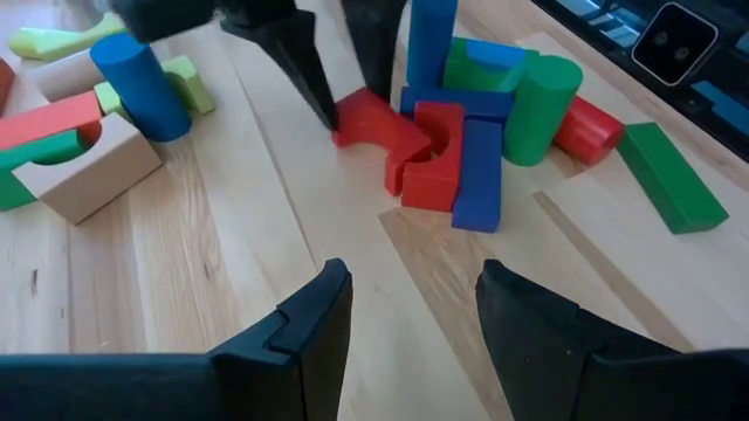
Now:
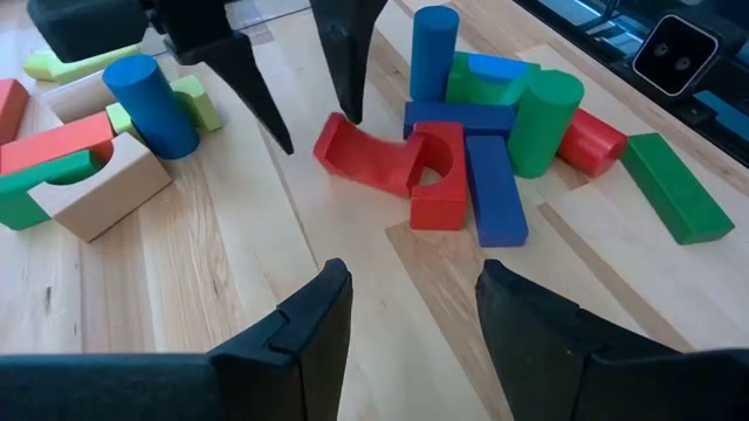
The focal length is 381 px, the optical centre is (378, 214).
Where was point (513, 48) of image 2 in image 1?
[511, 35]
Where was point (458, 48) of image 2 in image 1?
[456, 33]
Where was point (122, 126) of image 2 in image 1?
[111, 106]
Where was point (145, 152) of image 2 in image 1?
[135, 133]
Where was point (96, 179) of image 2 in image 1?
[83, 160]
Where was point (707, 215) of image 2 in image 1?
[702, 206]
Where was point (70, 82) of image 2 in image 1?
[57, 60]
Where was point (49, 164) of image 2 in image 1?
[35, 143]
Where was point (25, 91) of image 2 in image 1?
[10, 69]
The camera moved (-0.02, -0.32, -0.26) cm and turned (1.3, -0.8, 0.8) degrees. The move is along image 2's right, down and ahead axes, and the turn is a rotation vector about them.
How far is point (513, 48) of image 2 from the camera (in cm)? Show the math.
Same point in image 1: (511, 35)
Lens distortion: small
Without the rotation = (511, 35) rotated by (-1.3, 0.8, -0.8) degrees = (513, 43)
Shift in y = 43 - 48 = -5 px, too small to triangulate
Depth ~ 32.4 cm
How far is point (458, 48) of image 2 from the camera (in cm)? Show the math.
Same point in image 1: (456, 33)
Lens distortion: small
Without the rotation = (456, 33) rotated by (-1.3, 0.8, -0.8) degrees = (458, 42)
Shift in y = 42 - 48 = -6 px, too small to triangulate
Depth ~ 32.6 cm
